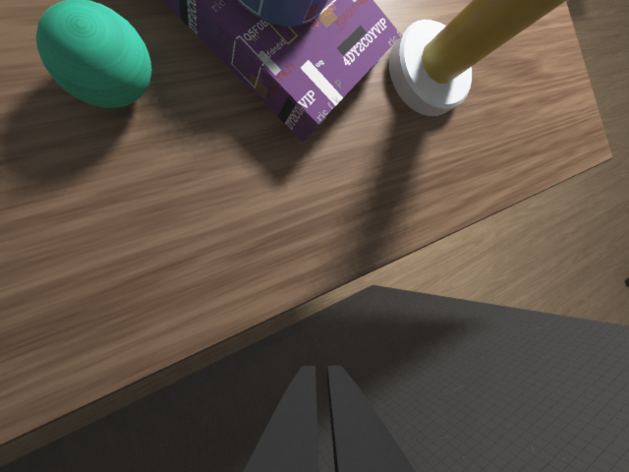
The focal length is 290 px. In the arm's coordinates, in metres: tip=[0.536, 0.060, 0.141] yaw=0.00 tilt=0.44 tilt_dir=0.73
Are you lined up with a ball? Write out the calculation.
Ball: pixel (93, 53)
Where the gripper would land: (263, 315)
Gap right in the picture ≈ -0.102 m
Gap up in the picture ≈ 0.157 m
Picture right, in the arm's axes = (cos(yaw), sin(yaw)) = (cos(0.00), sin(0.00)) = (1.000, 0.000)
Picture up, in the arm's axes = (-sin(yaw), cos(yaw)) = (0.000, 1.000)
Move = gap right × picture right + gap up × picture up = -0.102 × (1.000, 0.000) + 0.157 × (0.000, 1.000) = (-0.102, 0.157) m
Target = tip + move = (0.536, 0.060) + (-0.102, 0.157) = (0.434, 0.217) m
Distance to move = √((-0.102)² + 0.157²) = 0.187 m
Lined up (within 0.02 m)? 0.187 ≥ 0.02, so no
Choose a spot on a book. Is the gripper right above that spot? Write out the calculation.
Book: pixel (294, 55)
Where the gripper would land: (263, 315)
Gap right in the picture ≈ 0.016 m
Gap up in the picture ≈ 0.196 m
Picture right, in the arm's axes = (cos(yaw), sin(yaw)) = (cos(0.00), sin(0.00)) = (1.000, 0.000)
Picture up, in the arm's axes = (-sin(yaw), cos(yaw)) = (0.000, 1.000)
Move = gap right × picture right + gap up × picture up = 0.016 × (1.000, 0.000) + 0.196 × (0.000, 1.000) = (0.016, 0.196) m
Target = tip + move = (0.536, 0.060) + (0.016, 0.196) = (0.552, 0.256) m
Distance to move = √(0.016² + 0.196²) = 0.197 m
Lined up (within 0.02 m)? 0.197 ≥ 0.02, so no
